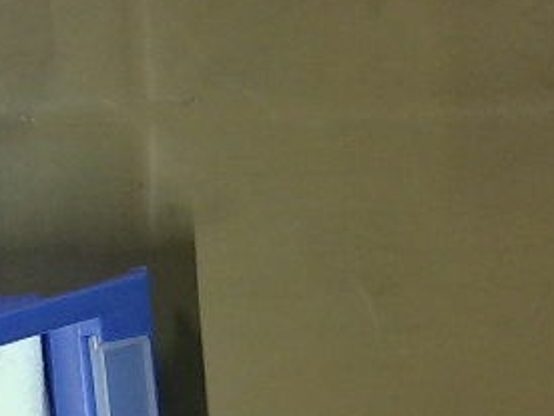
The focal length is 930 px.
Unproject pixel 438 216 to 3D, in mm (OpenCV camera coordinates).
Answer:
(77, 4, 465)

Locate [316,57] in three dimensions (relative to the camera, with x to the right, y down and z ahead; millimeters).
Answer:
(18, -71, 445)

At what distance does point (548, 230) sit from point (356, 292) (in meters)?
0.099

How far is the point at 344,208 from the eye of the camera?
456 millimetres

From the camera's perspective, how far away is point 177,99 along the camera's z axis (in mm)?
437

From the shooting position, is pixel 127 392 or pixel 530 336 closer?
pixel 127 392

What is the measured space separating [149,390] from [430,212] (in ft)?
0.538

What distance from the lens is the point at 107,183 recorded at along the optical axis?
1.430 ft

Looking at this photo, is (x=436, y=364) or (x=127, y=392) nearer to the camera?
(x=127, y=392)

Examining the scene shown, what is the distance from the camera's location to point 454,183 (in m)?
0.464

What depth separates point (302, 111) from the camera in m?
0.447

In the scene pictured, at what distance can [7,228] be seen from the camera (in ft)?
1.411

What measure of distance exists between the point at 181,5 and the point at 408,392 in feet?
0.722

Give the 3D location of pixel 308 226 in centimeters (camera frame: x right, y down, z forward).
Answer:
(1.5, 0.9, 45.4)

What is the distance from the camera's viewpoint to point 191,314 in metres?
0.450

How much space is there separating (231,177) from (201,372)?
97mm

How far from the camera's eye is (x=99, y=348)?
1.225ft

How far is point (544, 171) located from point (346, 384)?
141 millimetres

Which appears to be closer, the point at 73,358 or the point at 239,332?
the point at 73,358

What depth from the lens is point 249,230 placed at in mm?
450

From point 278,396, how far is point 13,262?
146 mm
